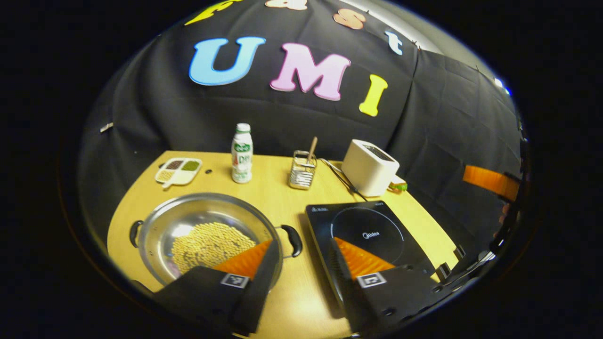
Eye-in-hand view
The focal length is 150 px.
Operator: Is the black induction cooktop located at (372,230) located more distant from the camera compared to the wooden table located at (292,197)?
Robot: nope
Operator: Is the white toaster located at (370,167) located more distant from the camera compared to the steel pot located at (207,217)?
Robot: yep
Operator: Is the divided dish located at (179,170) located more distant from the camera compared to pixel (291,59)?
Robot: nope
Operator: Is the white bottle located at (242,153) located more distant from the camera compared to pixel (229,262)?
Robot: yep
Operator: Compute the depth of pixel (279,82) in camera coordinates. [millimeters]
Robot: Close to 572 mm.
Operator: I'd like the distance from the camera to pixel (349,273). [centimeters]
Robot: Pixel (349,273) sits about 7.7 cm away.
